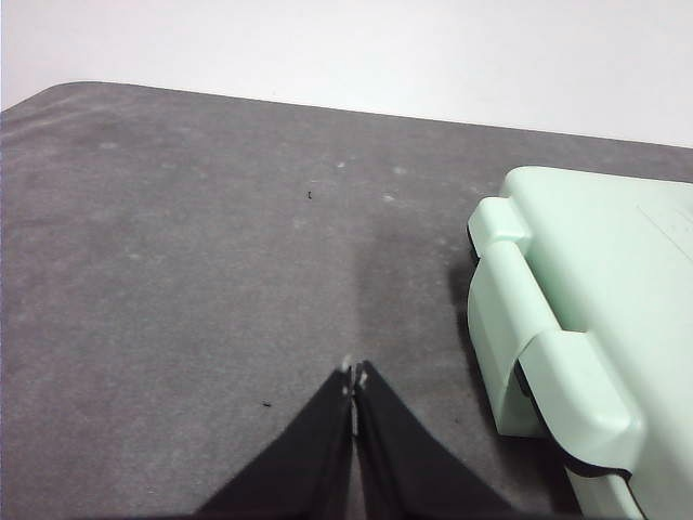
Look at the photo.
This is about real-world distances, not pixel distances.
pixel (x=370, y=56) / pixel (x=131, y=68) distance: 12.3 inches
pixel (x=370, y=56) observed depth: 25.4 inches
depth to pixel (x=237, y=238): 14.9 inches
